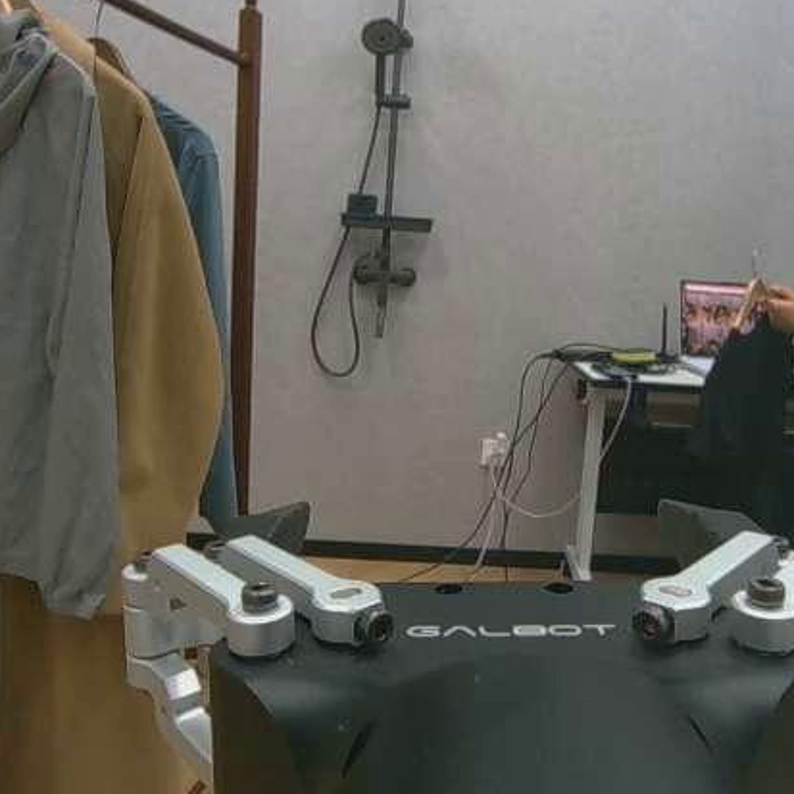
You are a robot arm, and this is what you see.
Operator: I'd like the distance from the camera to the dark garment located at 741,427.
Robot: From the lens, the dark garment located at 741,427 is about 159.5 centimetres away.
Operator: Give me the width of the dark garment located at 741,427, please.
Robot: The width of the dark garment located at 741,427 is 18.2 centimetres.
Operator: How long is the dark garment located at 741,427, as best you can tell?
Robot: The overall length of the dark garment located at 741,427 works out to 30.8 centimetres.
